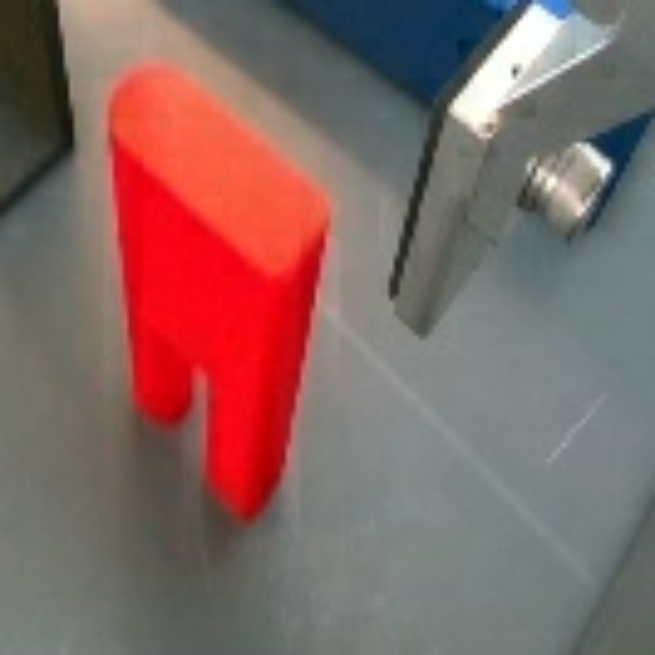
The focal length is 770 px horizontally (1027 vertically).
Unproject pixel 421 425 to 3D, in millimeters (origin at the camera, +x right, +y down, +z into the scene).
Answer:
(29, 23, 259)

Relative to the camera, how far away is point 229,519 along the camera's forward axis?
0.24 metres

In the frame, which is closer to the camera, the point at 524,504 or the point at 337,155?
the point at 524,504

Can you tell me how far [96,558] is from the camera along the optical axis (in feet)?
0.74

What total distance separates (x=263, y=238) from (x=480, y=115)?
0.189 feet

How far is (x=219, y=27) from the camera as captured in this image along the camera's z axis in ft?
1.04

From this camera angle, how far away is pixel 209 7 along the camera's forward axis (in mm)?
320

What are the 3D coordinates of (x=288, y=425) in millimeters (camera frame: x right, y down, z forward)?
(-11, 20, 210)

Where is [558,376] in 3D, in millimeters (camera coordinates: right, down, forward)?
(76, 12, 274)

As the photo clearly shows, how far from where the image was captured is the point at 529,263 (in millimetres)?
290

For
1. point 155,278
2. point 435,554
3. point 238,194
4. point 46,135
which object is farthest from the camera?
point 46,135

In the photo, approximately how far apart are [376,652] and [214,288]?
10.5 cm

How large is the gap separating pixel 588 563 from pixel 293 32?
0.612ft

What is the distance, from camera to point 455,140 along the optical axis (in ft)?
0.37

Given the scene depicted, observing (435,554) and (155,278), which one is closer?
(155,278)

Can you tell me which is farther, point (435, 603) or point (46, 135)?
point (46, 135)

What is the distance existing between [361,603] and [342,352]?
62 millimetres

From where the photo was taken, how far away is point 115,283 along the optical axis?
0.857ft

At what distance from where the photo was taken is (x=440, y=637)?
0.768 ft

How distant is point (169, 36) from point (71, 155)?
0.199 ft

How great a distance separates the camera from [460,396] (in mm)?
265

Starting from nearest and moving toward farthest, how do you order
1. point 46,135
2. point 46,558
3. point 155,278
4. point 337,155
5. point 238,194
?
point 238,194 → point 155,278 → point 46,558 → point 46,135 → point 337,155

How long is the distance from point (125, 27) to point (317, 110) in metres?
0.09
